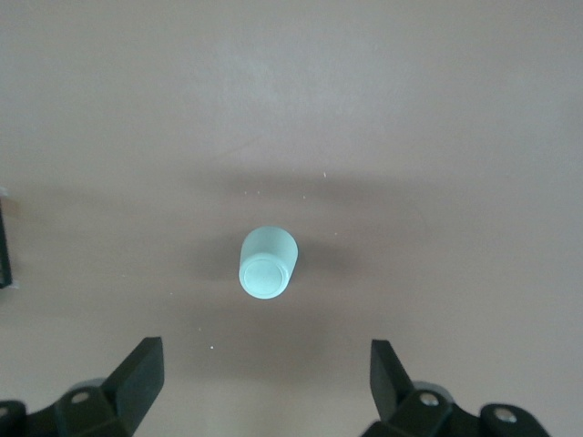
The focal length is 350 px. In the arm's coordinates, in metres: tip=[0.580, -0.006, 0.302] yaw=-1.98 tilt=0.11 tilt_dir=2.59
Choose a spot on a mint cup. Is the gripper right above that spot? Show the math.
Mint cup: pixel (269, 264)
Where the gripper would land: (286, 212)
Offset right in the image ≈ -0.018 m
Offset up in the image ≈ -0.041 m
Image right, in the arm's axes = (cos(yaw), sin(yaw)) = (cos(-1.98), sin(-1.98)) = (-0.398, -0.917)
Image up, in the arm's axes = (-sin(yaw), cos(yaw)) = (0.917, -0.398)
Move = offset right × image right + offset up × image up = -0.018 × (-0.398, -0.917) + (-0.041) × (0.917, -0.398) = (-0.030, 0.033) m
Target = tip + move = (0.580, -0.006) + (-0.030, 0.033) = (0.550, 0.027) m
Distance to move = √((-0.030)² + 0.033²) = 0.045 m
Lined up (within 0.02 m)? 0.045 ≥ 0.02, so no
